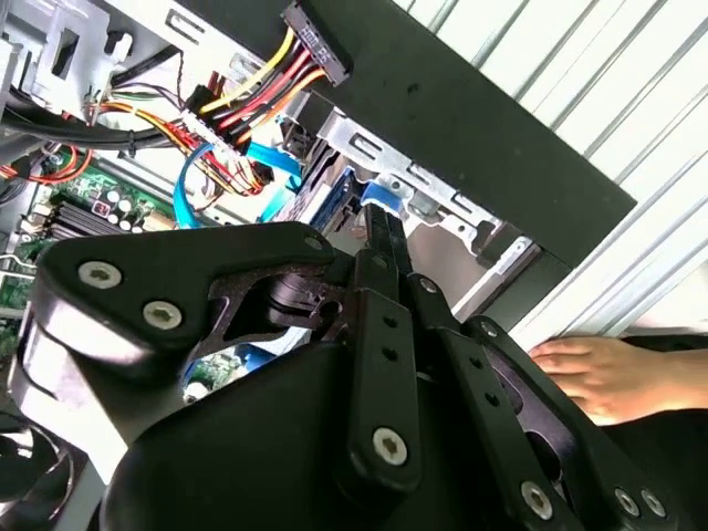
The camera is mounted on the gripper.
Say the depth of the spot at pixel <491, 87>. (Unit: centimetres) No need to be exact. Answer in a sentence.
The spot at pixel <491, 87> sits 15 centimetres from the camera.
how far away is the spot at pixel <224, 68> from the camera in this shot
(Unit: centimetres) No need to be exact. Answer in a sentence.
The camera is separated from the spot at pixel <224, 68> by 14 centimetres.
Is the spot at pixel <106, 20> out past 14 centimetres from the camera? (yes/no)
yes
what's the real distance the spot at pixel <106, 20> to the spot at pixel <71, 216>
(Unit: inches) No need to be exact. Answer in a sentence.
The actual distance between the spot at pixel <106, 20> and the spot at pixel <71, 216> is close to 6 inches.
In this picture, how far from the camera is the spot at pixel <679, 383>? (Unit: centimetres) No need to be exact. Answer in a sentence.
From where the picture was taken, the spot at pixel <679, 383> is about 42 centimetres away.
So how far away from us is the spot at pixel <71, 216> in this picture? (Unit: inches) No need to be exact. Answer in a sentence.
The distance from the camera to the spot at pixel <71, 216> is 13 inches.
